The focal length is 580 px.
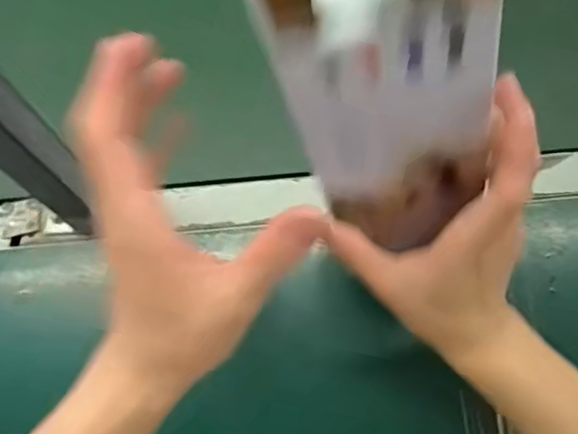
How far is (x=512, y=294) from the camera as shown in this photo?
0.44 m

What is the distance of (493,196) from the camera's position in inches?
11.29

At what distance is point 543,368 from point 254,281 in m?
0.19

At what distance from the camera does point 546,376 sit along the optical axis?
325 mm

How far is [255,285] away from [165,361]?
0.06 m

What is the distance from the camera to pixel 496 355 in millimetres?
332

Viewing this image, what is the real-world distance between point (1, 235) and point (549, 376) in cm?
43.6

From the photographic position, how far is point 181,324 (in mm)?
261

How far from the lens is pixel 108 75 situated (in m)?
0.25

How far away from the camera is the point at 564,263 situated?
445mm

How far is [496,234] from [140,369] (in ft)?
0.62

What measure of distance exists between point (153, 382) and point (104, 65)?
0.14 metres

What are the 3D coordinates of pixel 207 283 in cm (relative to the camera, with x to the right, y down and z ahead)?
(-3.5, 2.9, 25.5)

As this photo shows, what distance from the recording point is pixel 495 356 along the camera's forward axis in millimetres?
332

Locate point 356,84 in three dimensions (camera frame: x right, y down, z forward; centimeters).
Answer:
(3.6, -6.8, 29.5)

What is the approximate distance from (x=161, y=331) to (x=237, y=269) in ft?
0.15

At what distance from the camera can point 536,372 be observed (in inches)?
12.80

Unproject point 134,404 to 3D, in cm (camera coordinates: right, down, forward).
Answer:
(-7.1, 8.8, 27.9)
